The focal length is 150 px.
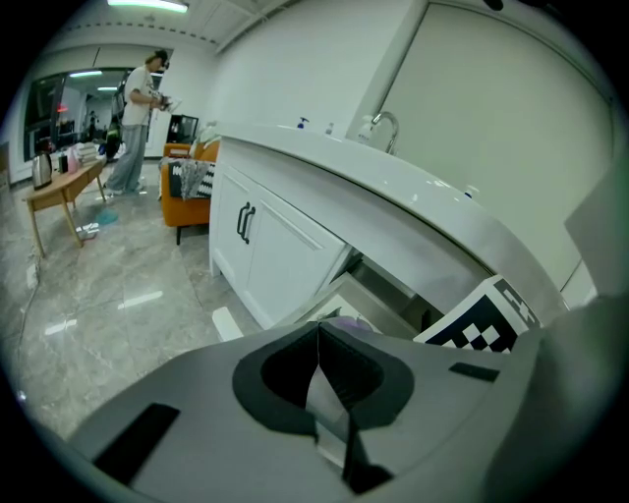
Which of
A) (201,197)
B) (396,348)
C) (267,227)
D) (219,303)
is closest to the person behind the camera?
(396,348)

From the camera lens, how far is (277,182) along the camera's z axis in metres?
0.31

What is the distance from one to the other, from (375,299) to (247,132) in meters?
0.48

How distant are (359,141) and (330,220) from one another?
1.556 ft

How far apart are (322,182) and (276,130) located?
14.4 centimetres

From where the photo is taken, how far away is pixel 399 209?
0.19 m

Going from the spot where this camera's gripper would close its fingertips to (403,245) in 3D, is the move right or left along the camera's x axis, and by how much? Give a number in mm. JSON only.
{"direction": "right", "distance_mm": 115}

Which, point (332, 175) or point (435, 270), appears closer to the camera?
point (435, 270)

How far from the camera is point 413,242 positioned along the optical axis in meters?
0.19

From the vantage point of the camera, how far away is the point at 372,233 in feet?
0.72

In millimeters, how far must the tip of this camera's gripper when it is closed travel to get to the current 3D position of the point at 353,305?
223

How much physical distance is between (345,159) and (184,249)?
1153mm

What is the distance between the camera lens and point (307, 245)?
301 mm

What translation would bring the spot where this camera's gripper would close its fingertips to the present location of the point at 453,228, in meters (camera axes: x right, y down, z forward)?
(0.140, -0.076, 0.018)

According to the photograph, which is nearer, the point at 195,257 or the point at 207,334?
the point at 207,334

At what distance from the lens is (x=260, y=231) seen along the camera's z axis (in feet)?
1.27

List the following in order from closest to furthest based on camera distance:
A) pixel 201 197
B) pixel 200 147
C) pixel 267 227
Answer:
pixel 267 227 → pixel 201 197 → pixel 200 147

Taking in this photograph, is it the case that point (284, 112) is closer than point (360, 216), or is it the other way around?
point (360, 216)

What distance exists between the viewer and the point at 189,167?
2.014 ft

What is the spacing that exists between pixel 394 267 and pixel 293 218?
0.706ft

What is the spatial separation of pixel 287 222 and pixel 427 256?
0.27 metres

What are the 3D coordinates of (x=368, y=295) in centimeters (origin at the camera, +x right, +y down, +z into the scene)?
(10.0, 9.1, 27.9)

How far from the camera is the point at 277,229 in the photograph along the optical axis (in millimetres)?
344

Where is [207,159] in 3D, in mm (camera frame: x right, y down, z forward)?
(-1036, -851, 1090)

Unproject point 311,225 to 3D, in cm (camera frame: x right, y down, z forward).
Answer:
(-1.3, -4.7, 28.4)

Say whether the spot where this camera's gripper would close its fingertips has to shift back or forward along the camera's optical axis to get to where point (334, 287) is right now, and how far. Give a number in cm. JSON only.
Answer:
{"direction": "forward", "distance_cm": 15.9}

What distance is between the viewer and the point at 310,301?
22.9 centimetres
